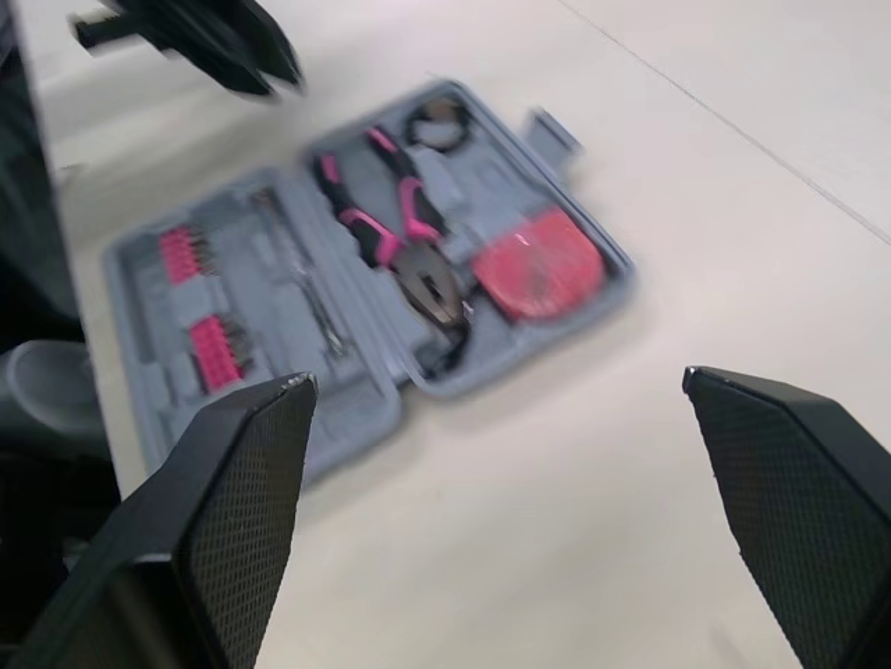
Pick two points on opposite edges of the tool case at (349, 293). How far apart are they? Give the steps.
True size ≈ 25.0 cm
Endpoints: (132, 401), (565, 187)
Size in pixels = √((565 − 132)² + (401 − 187)²) = 483 px
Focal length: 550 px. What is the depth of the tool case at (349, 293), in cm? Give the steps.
Depth = focal length × true size ÷ size in pixels = 550 × 25.0 ÷ 483 = 28.5 cm
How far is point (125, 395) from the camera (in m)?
0.291
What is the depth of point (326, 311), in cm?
28.2
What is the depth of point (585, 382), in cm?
25.2
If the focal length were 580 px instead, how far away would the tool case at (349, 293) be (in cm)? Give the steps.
Depth = focal length × true size ÷ size in pixels = 580 × 25.0 ÷ 483 = 30.0 cm
